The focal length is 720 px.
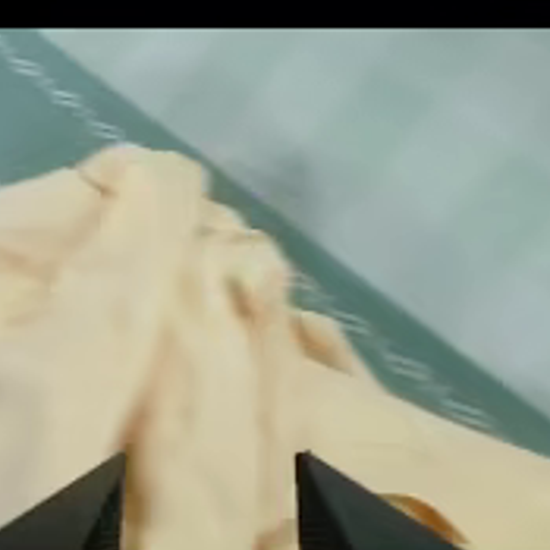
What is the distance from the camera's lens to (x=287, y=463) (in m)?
0.266

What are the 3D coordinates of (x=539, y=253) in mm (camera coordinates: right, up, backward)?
(109, 9, -313)

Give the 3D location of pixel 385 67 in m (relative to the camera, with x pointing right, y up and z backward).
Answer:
(0.049, 0.094, -0.344)

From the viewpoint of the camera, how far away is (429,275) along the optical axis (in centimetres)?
32.4

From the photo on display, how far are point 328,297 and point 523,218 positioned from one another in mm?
87

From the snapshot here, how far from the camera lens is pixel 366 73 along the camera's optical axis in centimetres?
34.6

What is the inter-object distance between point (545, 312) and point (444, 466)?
7.8cm

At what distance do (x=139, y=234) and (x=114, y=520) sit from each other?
0.127 meters

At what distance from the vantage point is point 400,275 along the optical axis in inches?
12.89

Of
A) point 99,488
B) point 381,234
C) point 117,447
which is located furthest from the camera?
point 381,234

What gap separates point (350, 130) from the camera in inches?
13.52

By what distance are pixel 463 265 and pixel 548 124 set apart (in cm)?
6.7

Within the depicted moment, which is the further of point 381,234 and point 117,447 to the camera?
point 381,234

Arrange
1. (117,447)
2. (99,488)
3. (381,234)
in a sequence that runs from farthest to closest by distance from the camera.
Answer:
(381,234), (117,447), (99,488)

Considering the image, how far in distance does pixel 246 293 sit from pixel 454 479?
10.7cm

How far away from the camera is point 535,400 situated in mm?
305

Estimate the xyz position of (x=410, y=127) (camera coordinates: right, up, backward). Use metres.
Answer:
(0.060, 0.066, -0.336)

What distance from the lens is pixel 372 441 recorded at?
0.927 feet

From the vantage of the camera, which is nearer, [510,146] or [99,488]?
[99,488]

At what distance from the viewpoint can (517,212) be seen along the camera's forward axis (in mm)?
318

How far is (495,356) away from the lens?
31.2 cm

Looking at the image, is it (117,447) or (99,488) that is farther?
(117,447)

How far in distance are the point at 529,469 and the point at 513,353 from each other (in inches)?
1.93
